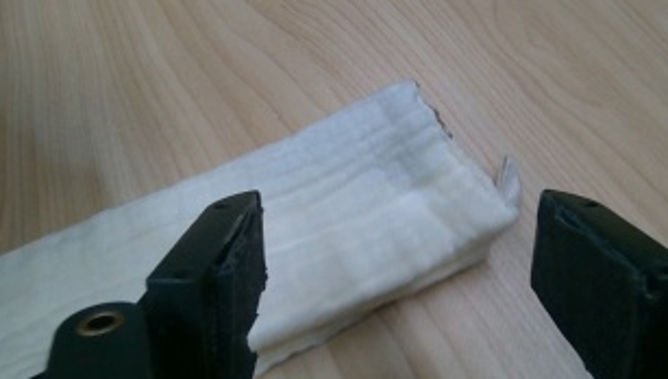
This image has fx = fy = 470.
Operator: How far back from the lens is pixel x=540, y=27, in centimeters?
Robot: That's 21.5 cm.
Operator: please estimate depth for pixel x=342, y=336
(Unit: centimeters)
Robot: I'd say 14.8 cm.
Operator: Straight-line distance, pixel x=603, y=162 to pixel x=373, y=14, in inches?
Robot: Around 4.8 in.
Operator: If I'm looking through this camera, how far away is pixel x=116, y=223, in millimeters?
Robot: 172 mm or so.
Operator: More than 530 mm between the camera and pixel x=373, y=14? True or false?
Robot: false
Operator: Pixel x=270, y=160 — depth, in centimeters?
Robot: Around 18.4 cm.
